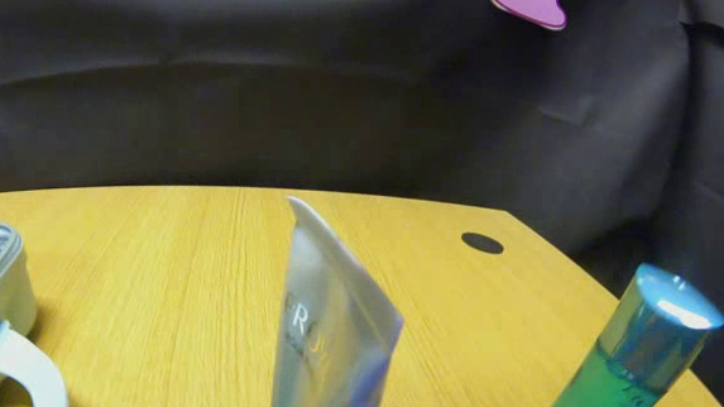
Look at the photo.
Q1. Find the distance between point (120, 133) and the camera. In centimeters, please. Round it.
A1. 44 centimeters.

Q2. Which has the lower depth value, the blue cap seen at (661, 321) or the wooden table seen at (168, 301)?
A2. It looks like the blue cap is nearer.

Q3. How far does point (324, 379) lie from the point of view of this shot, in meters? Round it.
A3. About 0.08 meters.

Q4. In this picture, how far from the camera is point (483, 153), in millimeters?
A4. Roughly 585 millimeters from the viewpoint.

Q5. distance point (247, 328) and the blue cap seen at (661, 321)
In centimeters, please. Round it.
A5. roughly 22 centimeters

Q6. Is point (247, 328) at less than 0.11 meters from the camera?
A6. no

